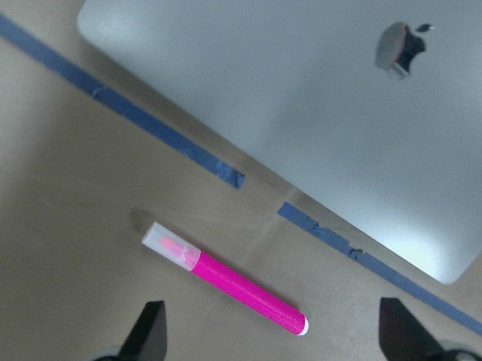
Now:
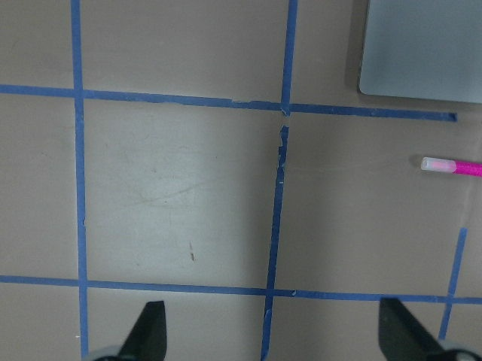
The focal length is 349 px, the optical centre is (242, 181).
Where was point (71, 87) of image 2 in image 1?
out of view
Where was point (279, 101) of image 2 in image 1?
out of view
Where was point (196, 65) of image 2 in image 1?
out of view
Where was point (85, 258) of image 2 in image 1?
out of view
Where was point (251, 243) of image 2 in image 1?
out of view
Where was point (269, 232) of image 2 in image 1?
out of view
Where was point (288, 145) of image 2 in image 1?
out of view
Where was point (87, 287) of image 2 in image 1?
out of view
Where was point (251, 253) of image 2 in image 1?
out of view
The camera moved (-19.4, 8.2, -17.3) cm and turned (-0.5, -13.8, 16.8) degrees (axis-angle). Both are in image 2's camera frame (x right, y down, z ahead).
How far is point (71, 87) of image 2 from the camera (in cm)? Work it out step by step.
Match in image 1: out of view, so can't triangulate
Estimated depth ≈ 40.1 cm
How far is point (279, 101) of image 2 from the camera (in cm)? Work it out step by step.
Match in image 1: out of view, so can't triangulate
Estimated depth ≈ 40.9 cm
